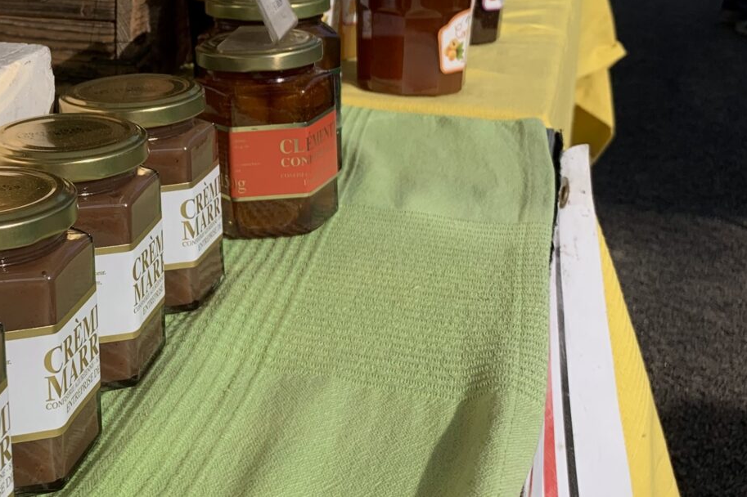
Relative to the camera, is the wooden crate at 85,17 farther off than the jar of dark jam at 173,167? Reply YES or NO.

YES

delta depth the spot at pixel 354,158 vs the spot at pixel 458,315? Reply in plain English.

The gap is 7.2 in.

depth of the spot at pixel 276,55
Reply in plain English.

The depth is 30.0 in.

In this picture, how far from the camera is the spot at pixel 437,353? Reply in plain English.

Roughly 27.0 in.

What's the as-the-crow-flies distance from the wooden crate at 85,17 to the jar of dark jam at 173,167? Reply in plain English.

Roughly 9.8 in in a straight line.

Could you tell me how far apart the spot at pixel 276,55 and the spot at pixel 437,353 really are? Reply in plain English.

Around 6.0 in, point to point.

